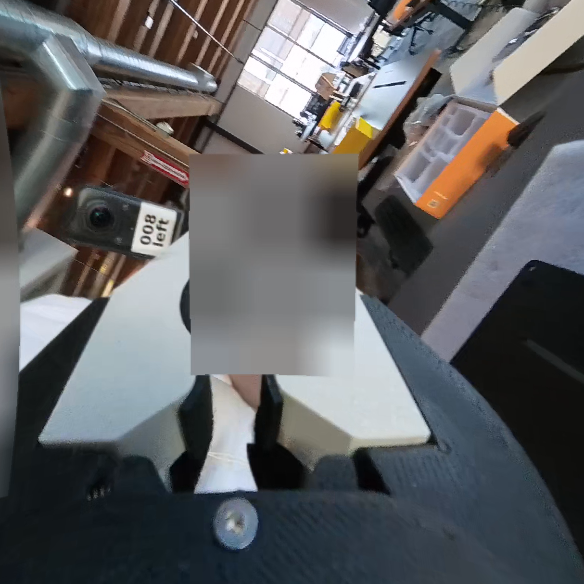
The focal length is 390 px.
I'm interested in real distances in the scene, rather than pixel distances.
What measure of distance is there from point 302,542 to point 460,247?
29.3 centimetres

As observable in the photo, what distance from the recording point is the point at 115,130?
3050mm

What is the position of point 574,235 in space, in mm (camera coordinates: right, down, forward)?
(142, -32, 220)

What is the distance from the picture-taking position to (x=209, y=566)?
49mm

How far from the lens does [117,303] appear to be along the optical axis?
89 millimetres

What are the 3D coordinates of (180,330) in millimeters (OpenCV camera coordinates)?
(-25, 8, 84)

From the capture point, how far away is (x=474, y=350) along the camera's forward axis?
23.1 cm

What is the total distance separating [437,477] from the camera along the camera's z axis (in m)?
0.07

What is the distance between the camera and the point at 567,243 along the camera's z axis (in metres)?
0.22

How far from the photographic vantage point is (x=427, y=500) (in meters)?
0.06

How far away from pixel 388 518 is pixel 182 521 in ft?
0.09

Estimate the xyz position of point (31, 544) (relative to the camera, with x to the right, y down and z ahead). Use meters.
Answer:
(-0.033, 0.031, 0.048)

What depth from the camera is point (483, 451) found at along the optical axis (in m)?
0.07

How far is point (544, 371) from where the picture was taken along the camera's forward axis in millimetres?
190
